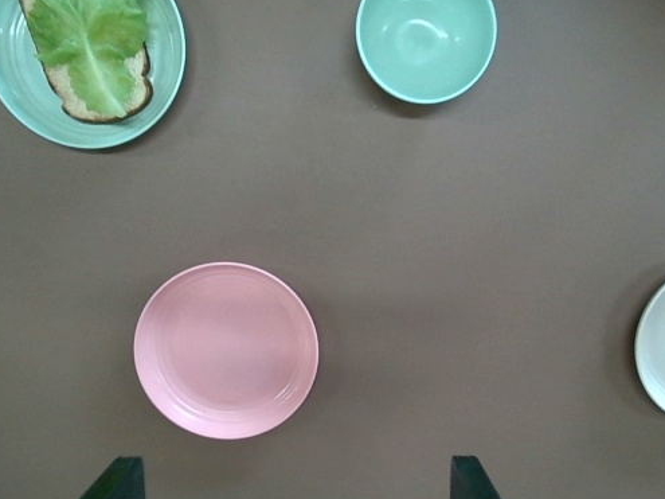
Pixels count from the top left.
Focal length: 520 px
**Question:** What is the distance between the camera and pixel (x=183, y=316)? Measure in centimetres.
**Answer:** 57.5 cm

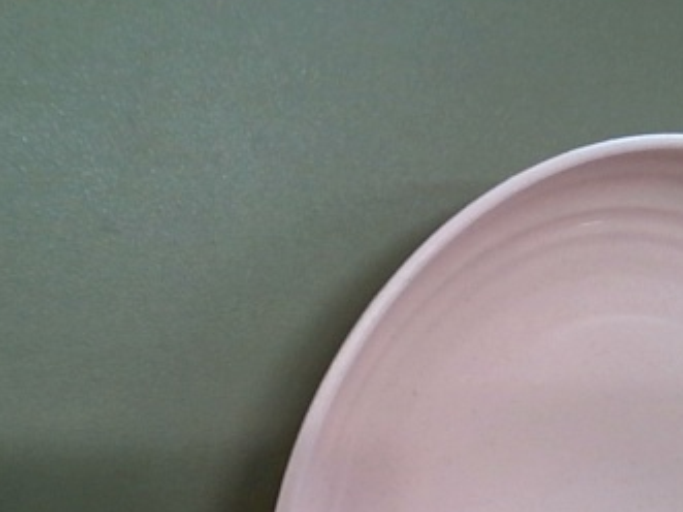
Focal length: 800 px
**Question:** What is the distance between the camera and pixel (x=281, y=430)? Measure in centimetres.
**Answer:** 17.2 cm

